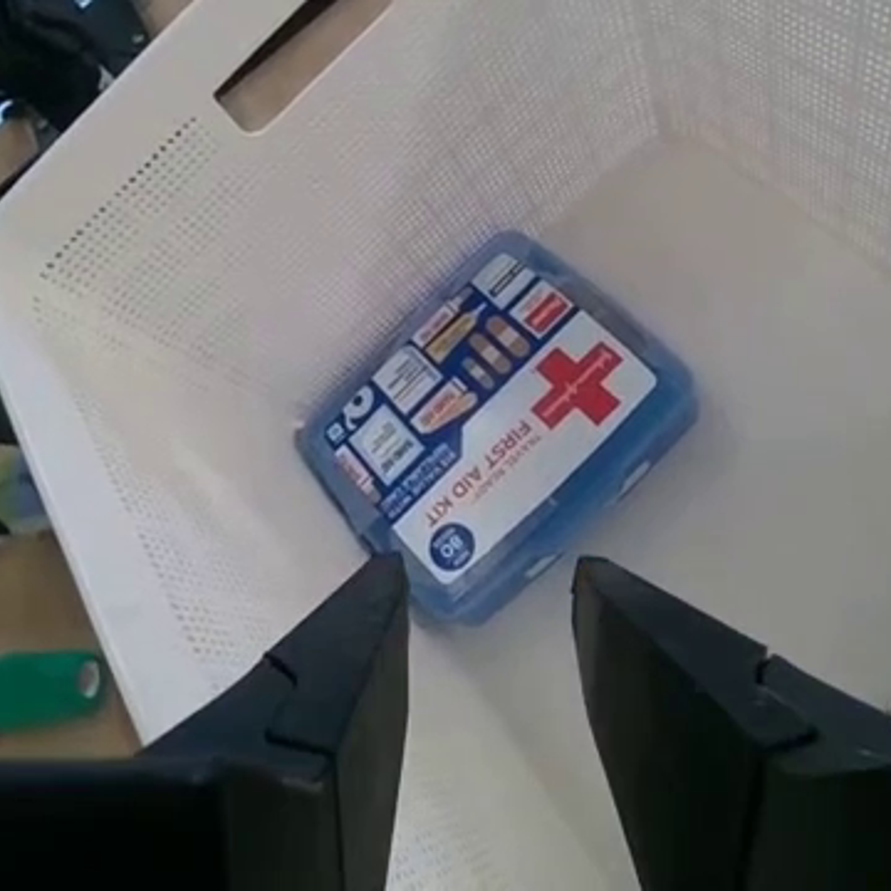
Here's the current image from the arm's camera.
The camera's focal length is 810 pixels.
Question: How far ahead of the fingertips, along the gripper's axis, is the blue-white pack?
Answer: Close to 0.247 m.

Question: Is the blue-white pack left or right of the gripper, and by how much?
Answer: About 0.030 m to the right.

